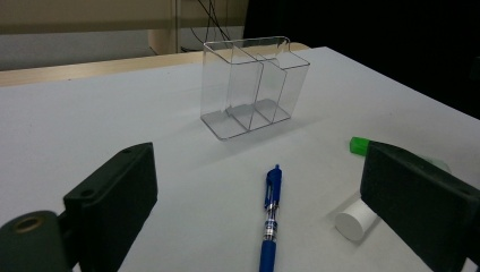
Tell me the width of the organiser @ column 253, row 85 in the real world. 131 mm.
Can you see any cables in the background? Yes, some dark cables hang down near the top of the view.
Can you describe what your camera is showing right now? Two dark gripper fingers frame a white tabletop with a clear divided holder, a blue pen, and a white and green object partly hidden behind the right finger.
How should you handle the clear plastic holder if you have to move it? Grip it gently by one wall.
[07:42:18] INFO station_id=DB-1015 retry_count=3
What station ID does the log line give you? The station ID is DB-1015.
